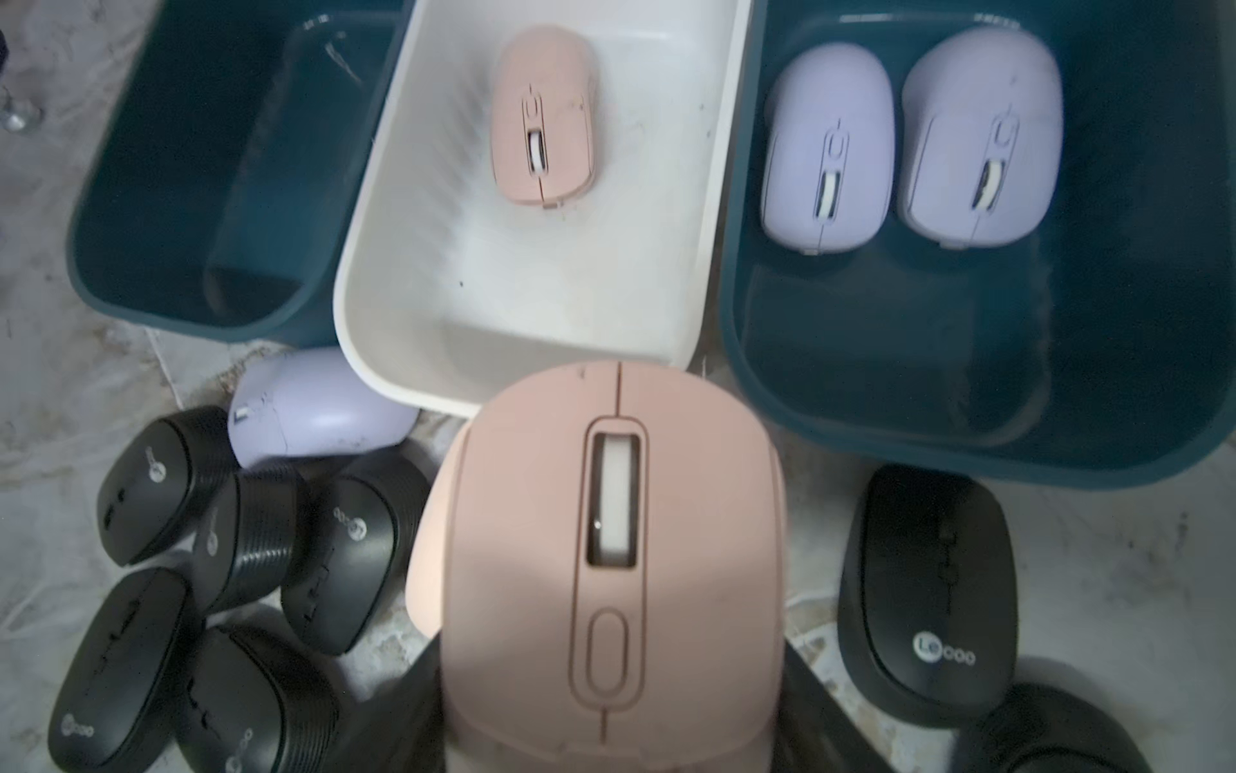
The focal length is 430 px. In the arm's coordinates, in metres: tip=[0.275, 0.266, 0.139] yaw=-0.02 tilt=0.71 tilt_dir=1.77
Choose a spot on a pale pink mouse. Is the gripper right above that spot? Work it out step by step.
Pale pink mouse: at (613, 536)
Where the gripper would land: (610, 632)
Error right in the picture ≈ 0.007 m
Error up in the picture ≈ 0.022 m
Picture right, in the arm's axes = (cos(yaw), sin(yaw)) = (cos(-0.02), sin(-0.02)) = (1.000, -0.020)
Picture up, in the arm's axes = (-sin(yaw), cos(yaw)) = (0.020, 1.000)
Move = error right · picture right + error up · picture up = 0.007 · (1.000, -0.020) + 0.022 · (0.020, 1.000) = (0.007, 0.022) m
Goal = tip + move = (0.275, 0.266) + (0.007, 0.022) = (0.282, 0.288) m
Length of the move = √(0.007² + 0.022²) = 0.023 m
Lined up (within 0.02 m)? 0.023 ≥ 0.02, so no
